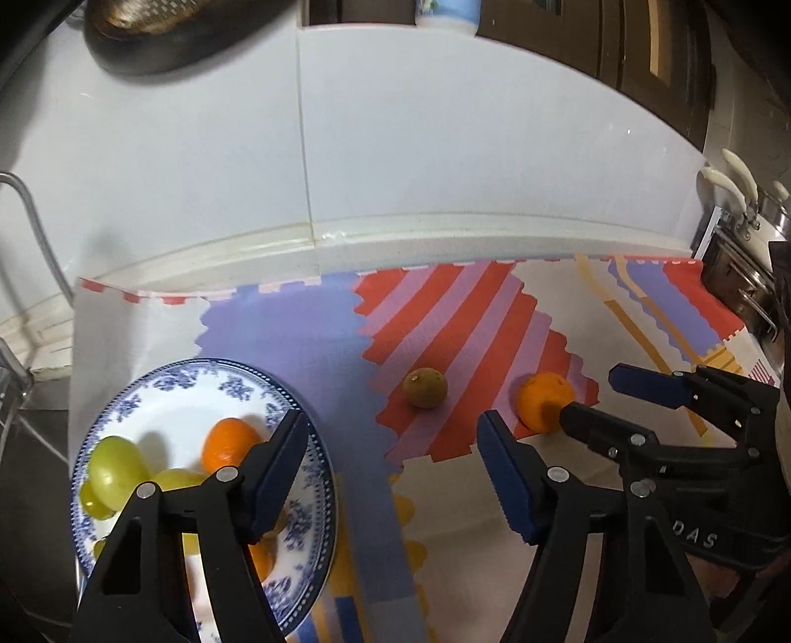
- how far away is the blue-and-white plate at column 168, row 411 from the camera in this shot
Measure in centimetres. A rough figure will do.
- 18 centimetres from the camera.
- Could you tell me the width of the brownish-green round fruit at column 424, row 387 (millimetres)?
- Something like 28 millimetres.
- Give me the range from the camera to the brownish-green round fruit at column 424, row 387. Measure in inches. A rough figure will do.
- That's 7 inches.
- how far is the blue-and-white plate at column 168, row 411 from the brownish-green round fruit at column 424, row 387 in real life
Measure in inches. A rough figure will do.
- roughly 8 inches
